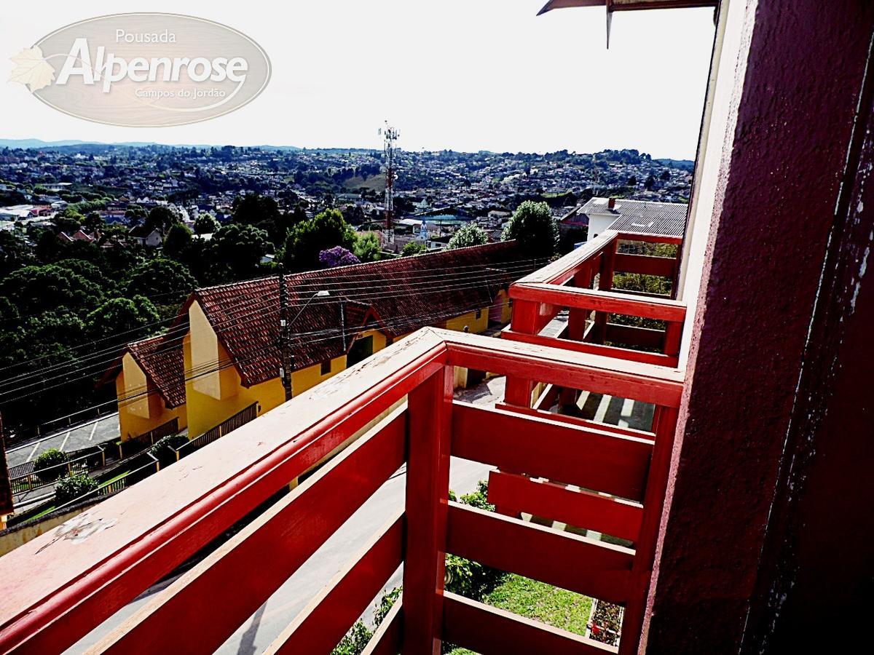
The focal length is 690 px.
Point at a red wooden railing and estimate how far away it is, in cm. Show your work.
Position in the image: (595, 310)
Edge pixels: (506, 338), (677, 268)
Span in pixels = sqrt((677 - 506)^2 + (338 - 268)^2) = 185 px
Physical span ≈ 119.4 cm
Depth = focal length * physical span / span in pixels = 690 * 119.4 / 185 = 445.3 cm
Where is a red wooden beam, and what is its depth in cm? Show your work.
Position in the image: (568, 367)
Edge pixels: (447, 346), (682, 390)
Span in pixels = sqrt((682 - 447)^2 + (390 - 346)^2) = 239 px
Physical span ≈ 86.1 cm
Depth = focal length * physical span / span in pixels = 690 * 86.1 / 239 = 248.6 cm
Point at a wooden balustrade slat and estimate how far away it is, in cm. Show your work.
Position in the image: (551, 450)
Edge pixels: (454, 427), (647, 471)
Span in pixels = sqrt((647 - 454)^2 + (471 - 427)^2) = 198 px
Physical span ≈ 74.4 cm
Depth = focal length * physical span / span in pixels = 690 * 74.4 / 198 = 259.3 cm
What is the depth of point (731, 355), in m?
1.738
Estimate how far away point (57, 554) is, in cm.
163.5
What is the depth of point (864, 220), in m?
1.620
